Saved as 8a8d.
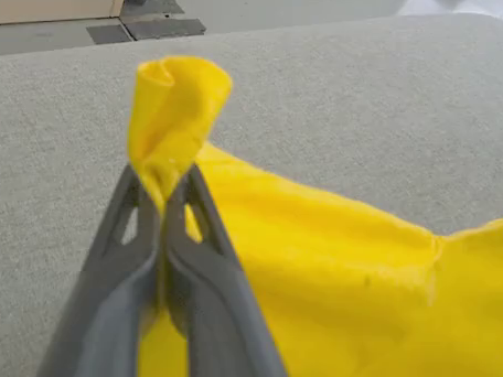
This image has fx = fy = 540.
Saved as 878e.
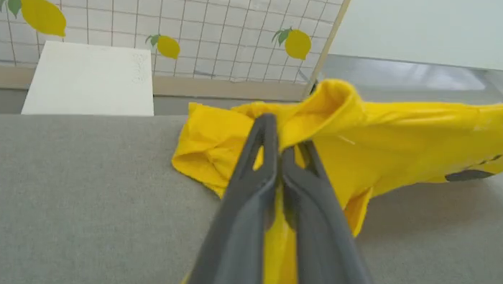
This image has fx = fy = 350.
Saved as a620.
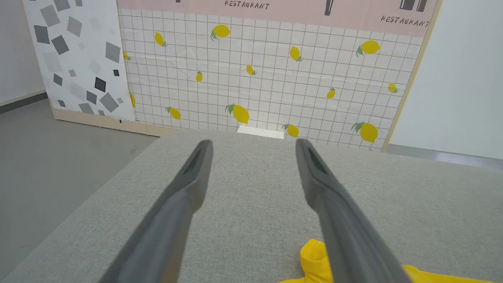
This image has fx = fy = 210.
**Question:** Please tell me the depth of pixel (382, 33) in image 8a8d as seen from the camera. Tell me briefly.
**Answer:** Looks like 0.565 metres.

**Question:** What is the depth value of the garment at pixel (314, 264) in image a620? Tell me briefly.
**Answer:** 0.218 metres from the camera.

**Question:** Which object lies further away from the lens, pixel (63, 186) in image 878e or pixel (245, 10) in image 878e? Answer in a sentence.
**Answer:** My answer is pixel (245, 10) in image 878e.

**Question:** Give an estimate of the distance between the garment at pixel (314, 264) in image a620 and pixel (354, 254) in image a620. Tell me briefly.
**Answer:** Around 0.190 metres, point to point.

